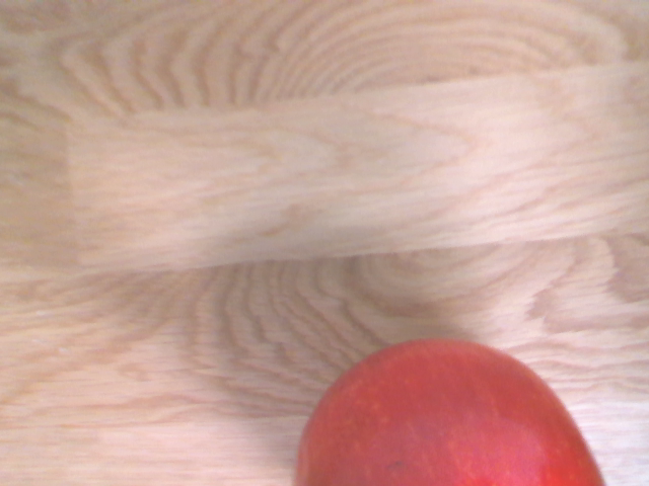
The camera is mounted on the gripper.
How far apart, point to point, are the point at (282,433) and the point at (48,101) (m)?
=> around 0.131 m
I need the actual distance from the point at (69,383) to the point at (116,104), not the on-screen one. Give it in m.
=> around 0.093 m
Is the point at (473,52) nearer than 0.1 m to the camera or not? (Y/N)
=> N
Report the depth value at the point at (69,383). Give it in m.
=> around 0.205 m
